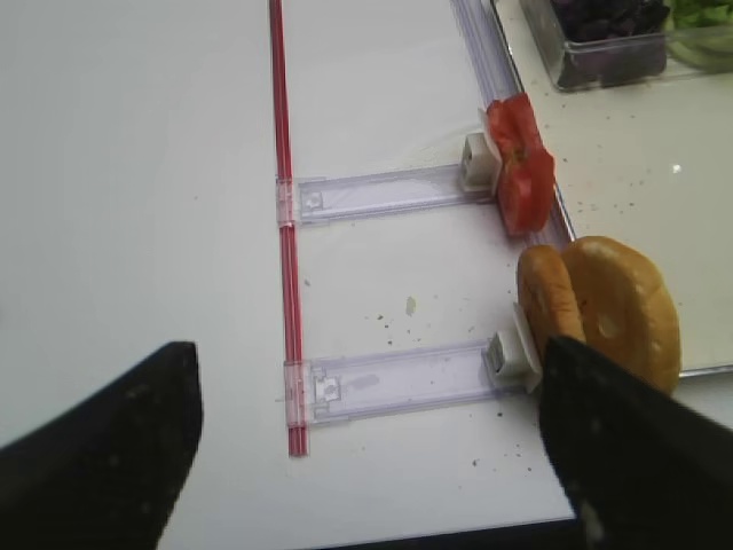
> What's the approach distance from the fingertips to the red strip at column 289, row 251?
About 25.7 cm.
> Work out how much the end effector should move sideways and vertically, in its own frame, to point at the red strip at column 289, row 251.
Go 5.3 cm left and 7.3 cm down.
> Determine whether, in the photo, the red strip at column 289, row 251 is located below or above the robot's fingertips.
In the photo, the red strip at column 289, row 251 is above the robot's fingertips.
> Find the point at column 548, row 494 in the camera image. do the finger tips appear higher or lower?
In the camera image, the finger tips appear higher than the point at column 548, row 494.
